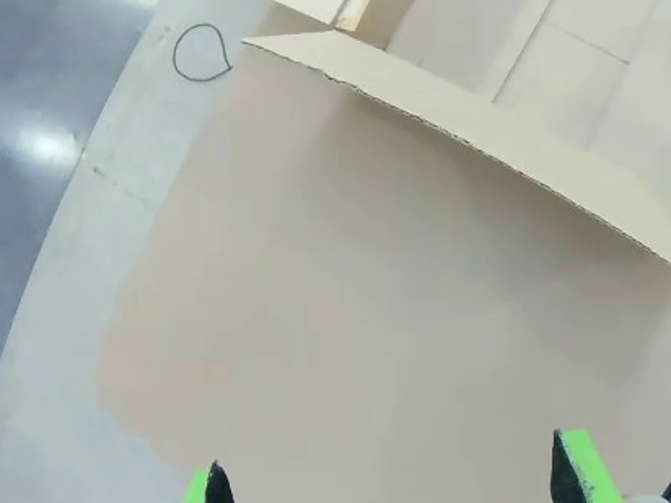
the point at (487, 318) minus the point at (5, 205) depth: -58.7 inches
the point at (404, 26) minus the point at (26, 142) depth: -56.4 inches
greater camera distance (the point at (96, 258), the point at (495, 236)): the point at (96, 258)
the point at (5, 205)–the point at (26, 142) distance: 10.0 inches
